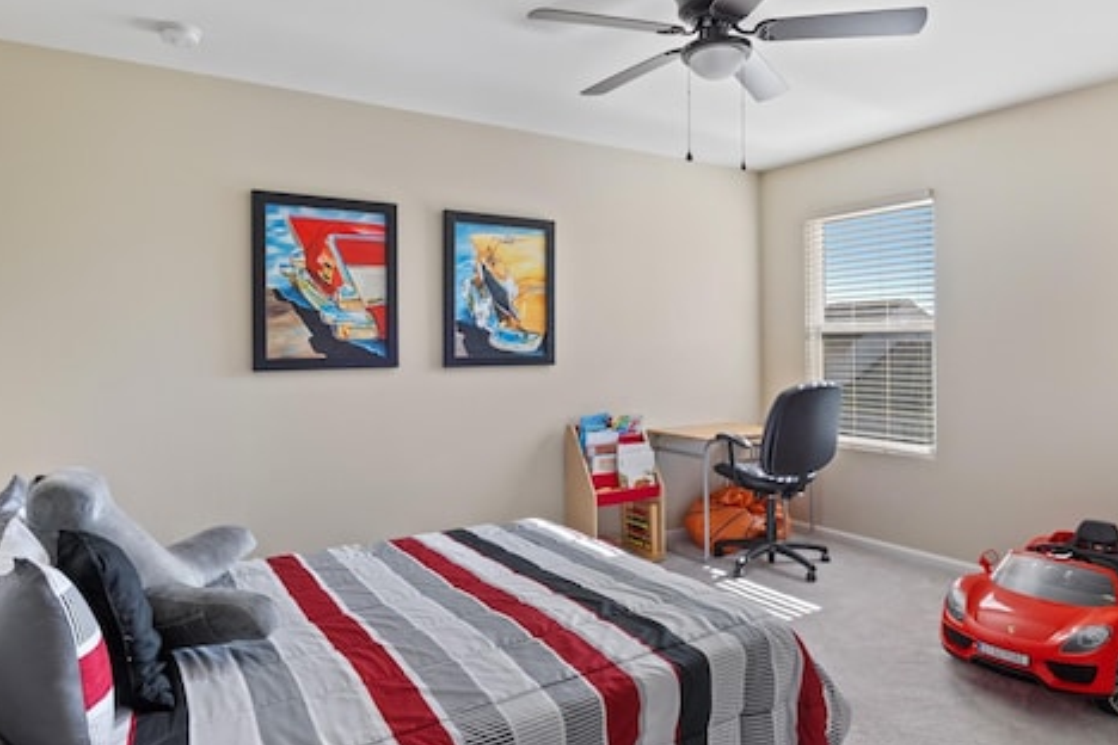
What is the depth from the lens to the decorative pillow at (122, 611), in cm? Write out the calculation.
Opposite edges: (80, 531), (159, 712)
Real span across the line of sight ≈ 43.8 cm
Apparent span = sqrt((159 - 80)^2 + (712 - 531)^2) = 197 px
Focal length ≈ 740 px
Depth = focal length * real span / apparent span = 740 * 43.8 / 197 = 164.5 cm
